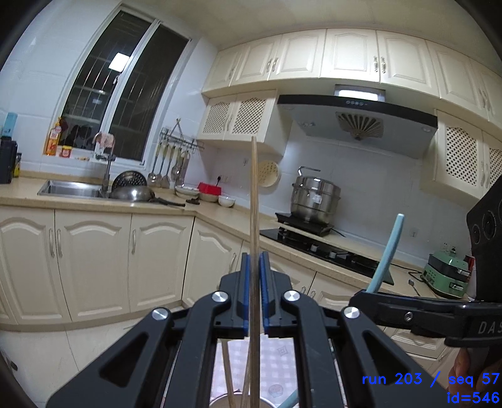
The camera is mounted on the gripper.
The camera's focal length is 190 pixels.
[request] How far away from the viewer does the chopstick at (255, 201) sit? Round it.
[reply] 15 cm.
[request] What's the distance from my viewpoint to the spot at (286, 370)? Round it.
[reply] 27 cm.
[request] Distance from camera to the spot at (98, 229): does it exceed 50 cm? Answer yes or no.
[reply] Yes.
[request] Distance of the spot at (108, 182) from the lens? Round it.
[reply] 103 cm.
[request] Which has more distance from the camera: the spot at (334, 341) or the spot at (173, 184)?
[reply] The spot at (173, 184).
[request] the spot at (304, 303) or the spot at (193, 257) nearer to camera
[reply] The spot at (304, 303).
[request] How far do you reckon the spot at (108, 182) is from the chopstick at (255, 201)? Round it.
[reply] 133 cm.
